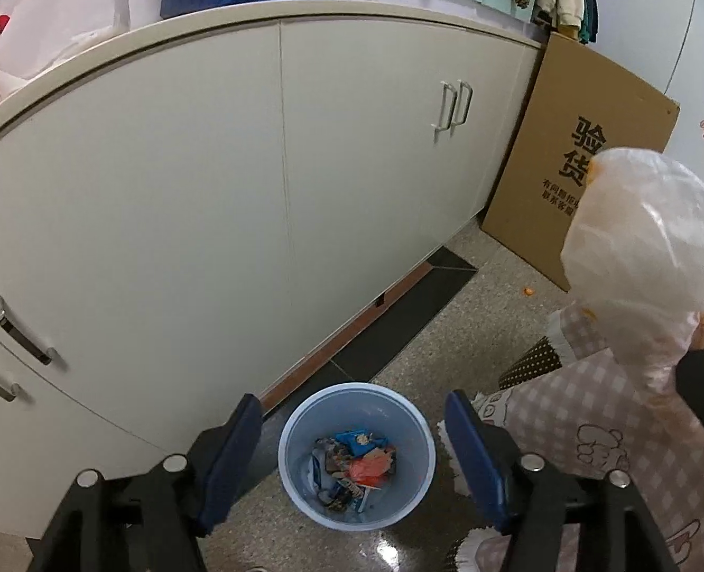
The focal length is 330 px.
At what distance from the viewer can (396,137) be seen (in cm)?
48.7

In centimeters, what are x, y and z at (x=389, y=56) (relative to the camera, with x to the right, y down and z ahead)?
(4.9, -31.0, 35.5)

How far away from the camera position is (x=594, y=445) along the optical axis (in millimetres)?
203

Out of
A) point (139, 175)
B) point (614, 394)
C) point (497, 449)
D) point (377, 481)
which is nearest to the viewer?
point (497, 449)

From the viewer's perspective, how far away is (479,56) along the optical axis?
49.3cm

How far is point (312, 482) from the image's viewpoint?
610 mm

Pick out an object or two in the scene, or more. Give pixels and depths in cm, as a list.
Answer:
- speckled floor (437, 349): 86.3 cm
- white cabinets (191, 199): 29.0 cm
- red-orange scrap (370, 466): 57.0 cm

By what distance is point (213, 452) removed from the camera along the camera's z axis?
0.075 m

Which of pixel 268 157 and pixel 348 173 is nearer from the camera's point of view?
pixel 268 157

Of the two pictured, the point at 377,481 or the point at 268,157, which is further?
the point at 377,481

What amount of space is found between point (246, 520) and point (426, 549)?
1.352ft

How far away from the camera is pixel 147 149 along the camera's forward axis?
22.0 cm

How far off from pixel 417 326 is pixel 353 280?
0.989ft

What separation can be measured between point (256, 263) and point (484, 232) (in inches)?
40.47

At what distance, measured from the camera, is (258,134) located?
0.997ft

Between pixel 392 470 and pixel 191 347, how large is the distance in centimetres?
46.6

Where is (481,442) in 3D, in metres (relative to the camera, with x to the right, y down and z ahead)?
(0.038, 0.044, 0.081)

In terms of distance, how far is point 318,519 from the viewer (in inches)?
14.89
